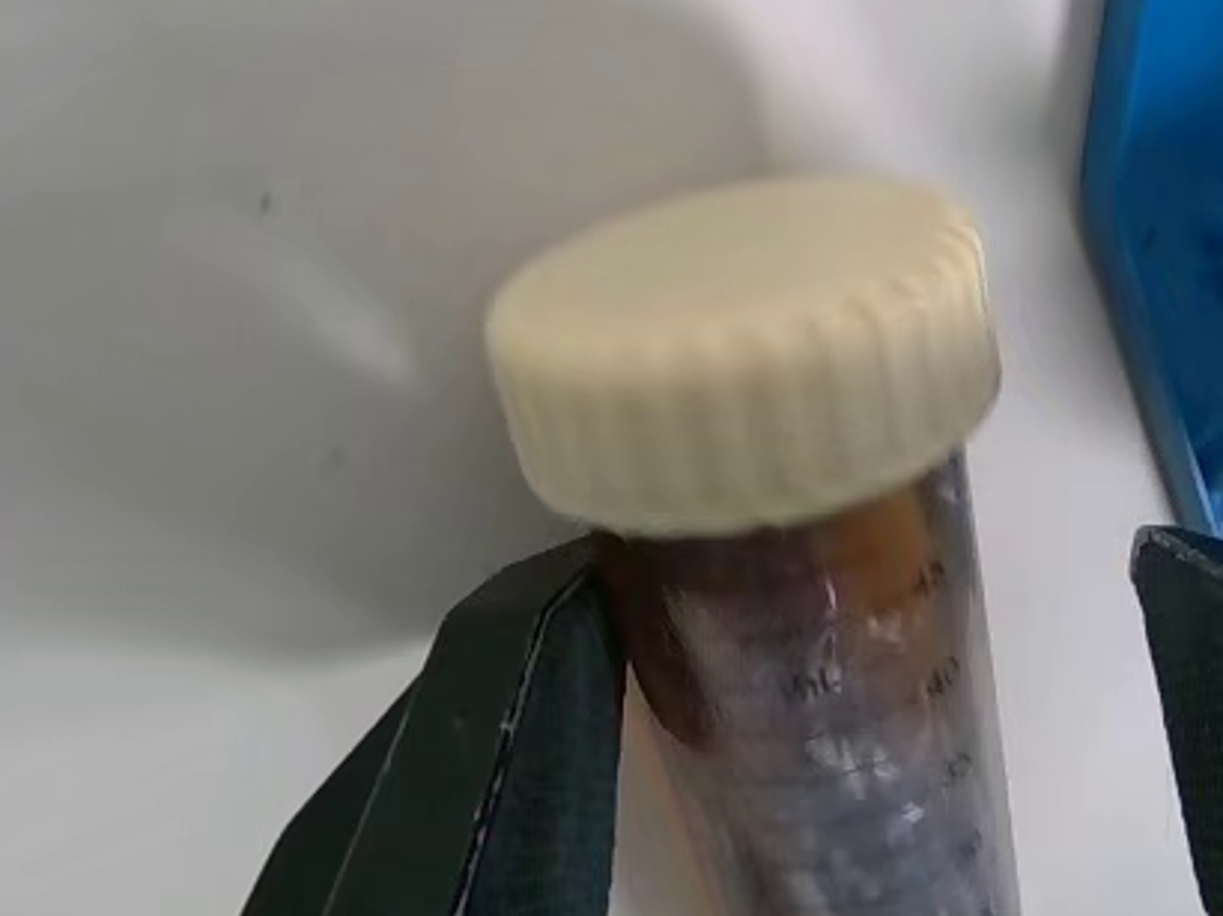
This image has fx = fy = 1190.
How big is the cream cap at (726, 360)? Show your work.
Real size: about 3.6 cm
Edge pixels: (503, 403), (990, 311)
Size in the image = sqrt((990 - 503)^2 + (403 - 311)^2) = 496 px
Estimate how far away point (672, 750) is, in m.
0.10
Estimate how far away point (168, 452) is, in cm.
8.9
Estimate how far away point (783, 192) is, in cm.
9.5
